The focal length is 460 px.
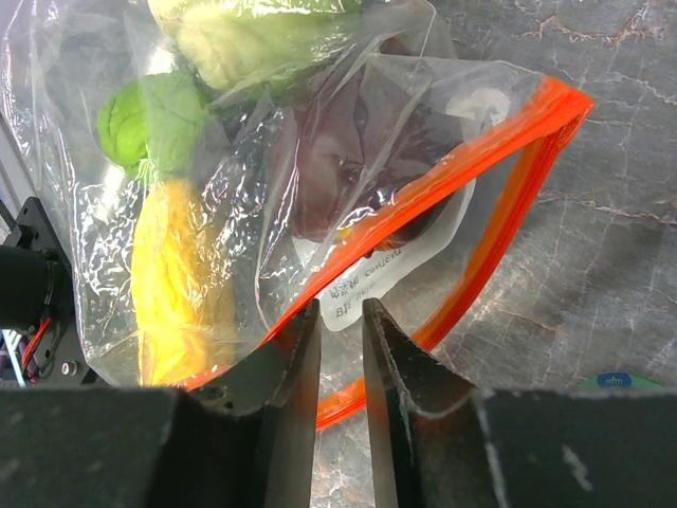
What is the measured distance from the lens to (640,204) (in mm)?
158

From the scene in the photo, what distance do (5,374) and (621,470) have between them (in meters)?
0.481

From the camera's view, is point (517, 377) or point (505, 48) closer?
point (517, 377)

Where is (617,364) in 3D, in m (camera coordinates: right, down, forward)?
(0.095, 0.038, 0.153)

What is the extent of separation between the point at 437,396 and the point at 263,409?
0.093 ft

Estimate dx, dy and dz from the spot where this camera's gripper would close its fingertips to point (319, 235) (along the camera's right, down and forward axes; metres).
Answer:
(-0.008, -0.025, 0.041)

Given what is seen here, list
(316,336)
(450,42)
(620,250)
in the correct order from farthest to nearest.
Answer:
(450,42)
(620,250)
(316,336)

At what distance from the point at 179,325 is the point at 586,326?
0.557 ft

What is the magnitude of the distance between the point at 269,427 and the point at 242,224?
0.157 m

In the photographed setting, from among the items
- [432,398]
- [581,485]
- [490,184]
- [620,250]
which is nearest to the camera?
[581,485]

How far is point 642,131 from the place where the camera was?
16.2 cm

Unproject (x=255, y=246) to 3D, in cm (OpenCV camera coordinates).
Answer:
(-3.7, -0.4, 20.5)

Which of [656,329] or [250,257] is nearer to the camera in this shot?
[656,329]

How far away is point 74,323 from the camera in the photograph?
33.0 centimetres

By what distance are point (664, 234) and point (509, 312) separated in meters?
0.058

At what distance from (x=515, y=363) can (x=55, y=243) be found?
1.166 feet

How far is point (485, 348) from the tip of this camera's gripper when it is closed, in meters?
0.067

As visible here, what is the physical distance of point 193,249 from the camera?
0.212 metres

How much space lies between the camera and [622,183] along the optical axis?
16.2 centimetres

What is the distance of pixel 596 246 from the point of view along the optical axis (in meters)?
0.163

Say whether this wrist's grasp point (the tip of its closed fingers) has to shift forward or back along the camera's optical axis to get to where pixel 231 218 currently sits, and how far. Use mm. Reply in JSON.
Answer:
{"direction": "forward", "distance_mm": 60}

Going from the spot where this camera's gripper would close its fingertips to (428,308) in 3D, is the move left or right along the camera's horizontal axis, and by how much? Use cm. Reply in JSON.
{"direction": "right", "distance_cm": 3.8}

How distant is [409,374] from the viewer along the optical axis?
85 mm

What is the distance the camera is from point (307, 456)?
10.8cm

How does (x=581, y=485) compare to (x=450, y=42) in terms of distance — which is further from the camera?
(x=450, y=42)

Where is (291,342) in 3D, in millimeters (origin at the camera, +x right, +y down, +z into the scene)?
(-11, 20, 104)

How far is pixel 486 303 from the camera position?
0.595ft
